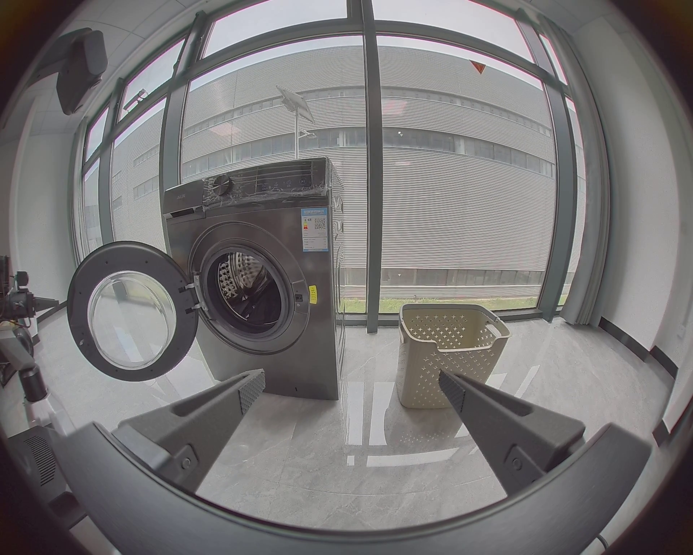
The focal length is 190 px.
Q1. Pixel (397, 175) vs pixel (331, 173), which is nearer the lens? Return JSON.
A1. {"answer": "pixel (331, 173)"}

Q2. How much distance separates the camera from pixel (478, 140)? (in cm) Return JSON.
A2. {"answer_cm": 83.0}

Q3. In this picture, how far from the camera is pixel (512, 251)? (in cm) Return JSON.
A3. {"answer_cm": 103.4}

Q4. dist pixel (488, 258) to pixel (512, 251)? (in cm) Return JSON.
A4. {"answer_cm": 21.8}

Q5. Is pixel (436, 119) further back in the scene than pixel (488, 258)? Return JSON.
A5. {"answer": false}

